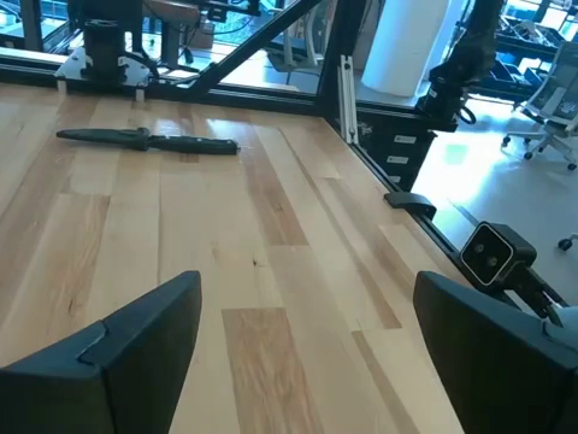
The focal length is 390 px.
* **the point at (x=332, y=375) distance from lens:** 24.8 cm
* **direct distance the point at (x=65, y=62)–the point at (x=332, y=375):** 60.7 cm
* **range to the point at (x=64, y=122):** 47.7 cm
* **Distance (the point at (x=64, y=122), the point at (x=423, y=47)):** 370.3 cm
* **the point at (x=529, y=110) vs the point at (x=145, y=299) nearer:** the point at (x=145, y=299)
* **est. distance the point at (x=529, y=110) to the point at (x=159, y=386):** 449.5 cm
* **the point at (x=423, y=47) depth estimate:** 355.9 cm
